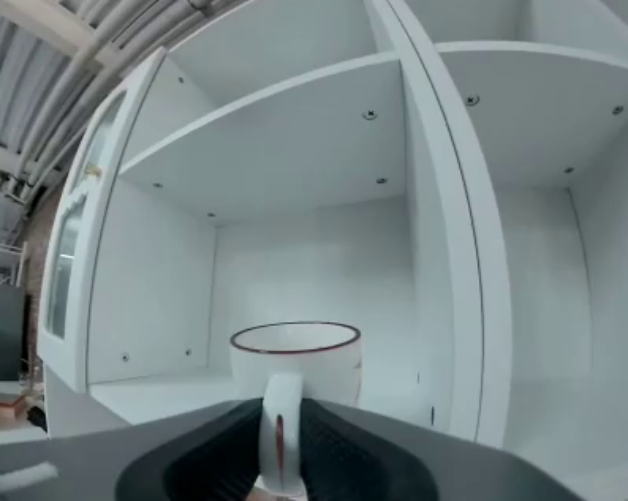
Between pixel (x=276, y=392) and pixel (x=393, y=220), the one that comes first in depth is pixel (x=276, y=392).
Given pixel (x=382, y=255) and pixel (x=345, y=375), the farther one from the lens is pixel (x=382, y=255).
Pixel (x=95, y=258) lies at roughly 263 mm from the camera.
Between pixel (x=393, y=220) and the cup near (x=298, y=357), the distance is 340 mm.
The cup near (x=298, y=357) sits 107 mm from the camera.
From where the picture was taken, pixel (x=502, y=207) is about 346 mm away.
